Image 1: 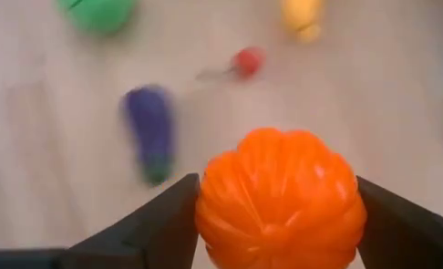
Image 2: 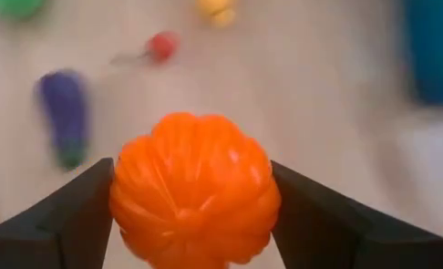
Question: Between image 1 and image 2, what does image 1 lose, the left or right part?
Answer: right

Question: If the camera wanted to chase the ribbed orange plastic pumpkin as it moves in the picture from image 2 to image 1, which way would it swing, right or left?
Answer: right

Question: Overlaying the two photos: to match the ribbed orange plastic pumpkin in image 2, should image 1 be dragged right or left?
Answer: left

